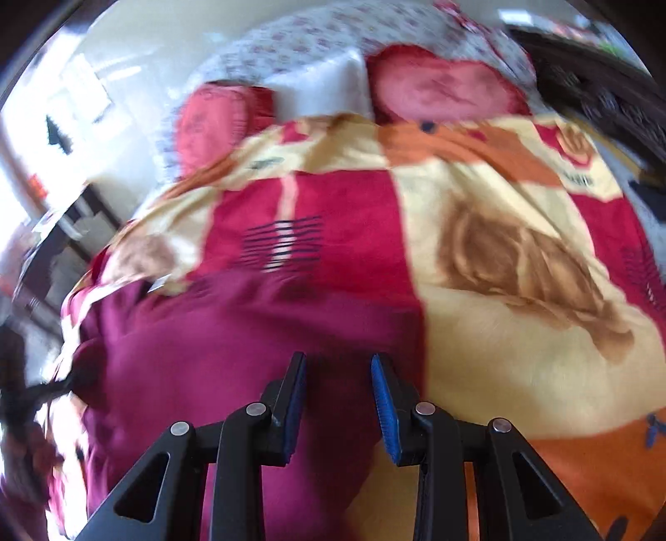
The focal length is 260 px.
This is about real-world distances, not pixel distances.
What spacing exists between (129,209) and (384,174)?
179.7cm

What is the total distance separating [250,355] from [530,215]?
283 mm

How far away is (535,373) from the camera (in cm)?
11.6

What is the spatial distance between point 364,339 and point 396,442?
68mm

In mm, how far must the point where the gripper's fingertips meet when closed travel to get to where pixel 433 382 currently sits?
57

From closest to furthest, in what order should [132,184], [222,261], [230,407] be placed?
[230,407], [222,261], [132,184]

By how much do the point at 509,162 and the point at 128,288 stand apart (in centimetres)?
50.0

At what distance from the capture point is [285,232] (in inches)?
10.85

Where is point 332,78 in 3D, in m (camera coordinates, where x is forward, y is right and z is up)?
(0.448, -0.006, 0.515)

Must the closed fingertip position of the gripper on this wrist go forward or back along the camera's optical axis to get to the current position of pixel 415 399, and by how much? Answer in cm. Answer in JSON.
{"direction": "back", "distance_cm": 4.6}

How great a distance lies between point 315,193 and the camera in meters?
0.275

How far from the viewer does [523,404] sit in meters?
0.112

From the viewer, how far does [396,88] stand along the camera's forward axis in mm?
460

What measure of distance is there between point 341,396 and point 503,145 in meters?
0.383

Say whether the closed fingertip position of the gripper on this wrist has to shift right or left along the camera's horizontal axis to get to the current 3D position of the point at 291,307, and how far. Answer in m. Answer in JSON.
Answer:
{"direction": "left", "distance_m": 0.027}

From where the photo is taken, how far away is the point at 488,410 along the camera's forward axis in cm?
11.8

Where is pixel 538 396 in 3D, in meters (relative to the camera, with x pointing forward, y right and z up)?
(0.111, 0.124, -0.062)

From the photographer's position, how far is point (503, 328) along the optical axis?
0.133 m

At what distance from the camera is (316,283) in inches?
9.00

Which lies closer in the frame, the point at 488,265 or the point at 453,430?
the point at 453,430

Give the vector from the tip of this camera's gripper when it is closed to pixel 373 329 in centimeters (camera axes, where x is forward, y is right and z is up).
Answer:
(0.7, 1.9, 1.8)

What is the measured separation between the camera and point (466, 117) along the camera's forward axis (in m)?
0.395

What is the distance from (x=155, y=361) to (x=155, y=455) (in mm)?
96

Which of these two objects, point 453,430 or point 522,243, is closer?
point 453,430

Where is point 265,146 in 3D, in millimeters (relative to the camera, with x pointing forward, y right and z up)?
(359, -113, 243)

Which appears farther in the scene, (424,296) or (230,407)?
(424,296)

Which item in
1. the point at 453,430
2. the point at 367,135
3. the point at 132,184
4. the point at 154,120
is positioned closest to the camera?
the point at 453,430
